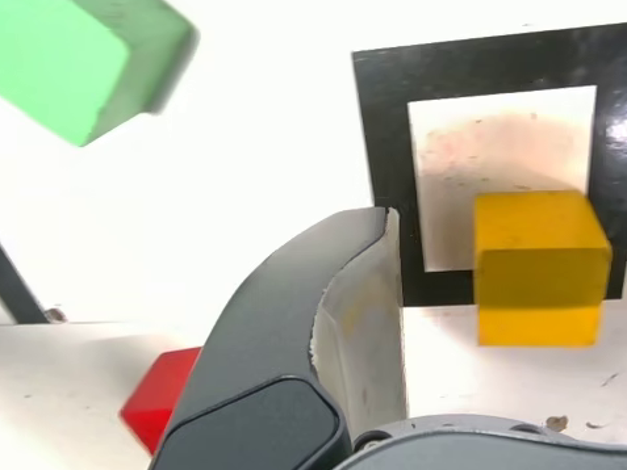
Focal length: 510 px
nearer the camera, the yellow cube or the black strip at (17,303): yellow cube
